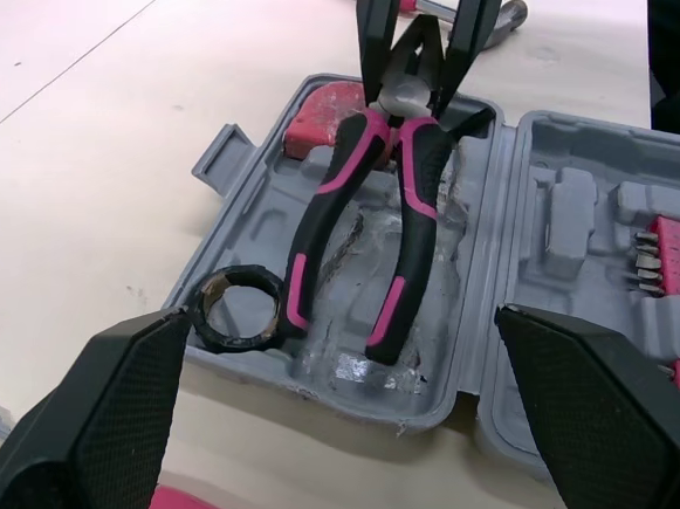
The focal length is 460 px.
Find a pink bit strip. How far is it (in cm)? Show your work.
Location: (397, 287)
Edges: (373, 345), (402, 277)
Size in pixels = sqrt((402 - 373)^2 + (345 - 277)^2) = 74 px
Real size ≈ 2.7 cm
Distance from the camera = focal length * real size / size in pixels = 460 * 2.7 / 74 = 16.8 cm
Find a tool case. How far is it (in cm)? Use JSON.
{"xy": [548, 198], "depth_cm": 23.0}
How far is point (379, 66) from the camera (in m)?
0.198
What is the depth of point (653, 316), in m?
0.187
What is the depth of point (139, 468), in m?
0.073
